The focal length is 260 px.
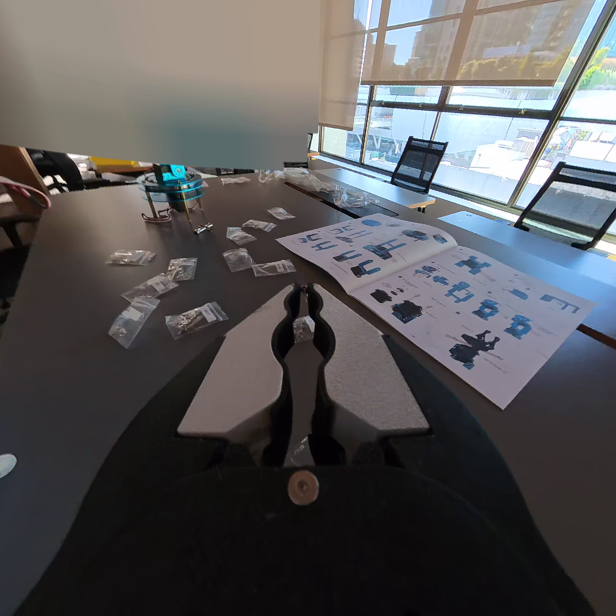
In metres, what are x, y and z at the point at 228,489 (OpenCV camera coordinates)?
(-0.015, 0.035, 0.050)

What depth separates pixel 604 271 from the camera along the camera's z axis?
1.26 m

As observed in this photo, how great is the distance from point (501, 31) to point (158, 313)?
4032mm

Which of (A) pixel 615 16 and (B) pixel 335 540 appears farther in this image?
(A) pixel 615 16

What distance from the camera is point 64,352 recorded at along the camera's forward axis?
265 mm

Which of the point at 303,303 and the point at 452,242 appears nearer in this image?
the point at 303,303

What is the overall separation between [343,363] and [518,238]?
6.433 ft

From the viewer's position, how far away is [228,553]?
42mm

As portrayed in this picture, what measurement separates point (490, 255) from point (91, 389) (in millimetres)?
604

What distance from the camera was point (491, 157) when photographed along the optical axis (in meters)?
2.92

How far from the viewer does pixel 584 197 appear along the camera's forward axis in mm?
1661

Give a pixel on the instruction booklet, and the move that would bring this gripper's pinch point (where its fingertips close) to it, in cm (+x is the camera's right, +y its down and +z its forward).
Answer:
(466, 300), offset (22.5, 0.2, 20.9)

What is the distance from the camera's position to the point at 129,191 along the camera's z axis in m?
0.68

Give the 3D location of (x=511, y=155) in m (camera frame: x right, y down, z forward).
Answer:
(2.189, -1.641, 2.774)

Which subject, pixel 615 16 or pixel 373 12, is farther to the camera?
pixel 373 12

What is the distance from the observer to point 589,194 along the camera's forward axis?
5.398ft

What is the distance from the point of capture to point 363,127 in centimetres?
417.7

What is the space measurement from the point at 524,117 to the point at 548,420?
365.8 cm
